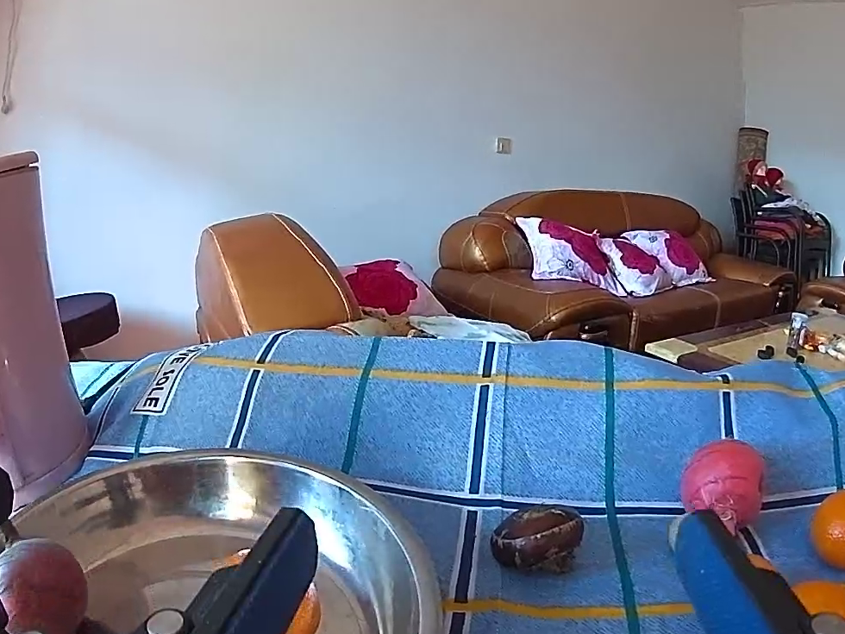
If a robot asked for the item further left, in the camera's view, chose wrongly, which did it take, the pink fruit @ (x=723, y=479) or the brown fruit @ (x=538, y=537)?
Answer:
the pink fruit
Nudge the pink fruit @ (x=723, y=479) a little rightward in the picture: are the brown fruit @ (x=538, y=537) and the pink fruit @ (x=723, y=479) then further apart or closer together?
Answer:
further apart
